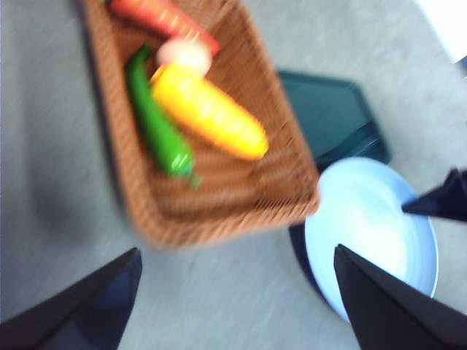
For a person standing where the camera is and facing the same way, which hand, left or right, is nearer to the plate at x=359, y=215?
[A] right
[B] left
[A] right
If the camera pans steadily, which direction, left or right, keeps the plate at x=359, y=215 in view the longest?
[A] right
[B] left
[A] right
